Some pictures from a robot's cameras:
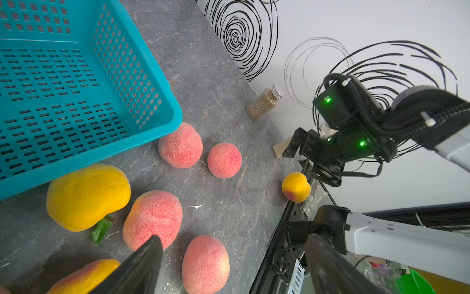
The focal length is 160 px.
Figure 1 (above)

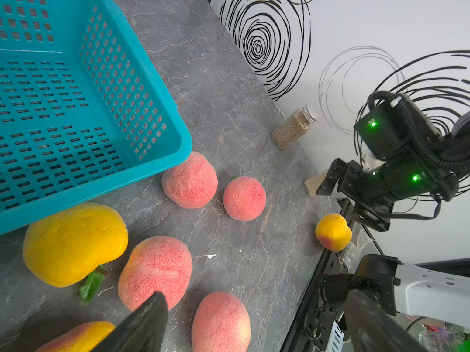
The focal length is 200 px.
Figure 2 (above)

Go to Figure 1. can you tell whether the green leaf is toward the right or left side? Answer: left
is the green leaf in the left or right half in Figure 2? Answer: left
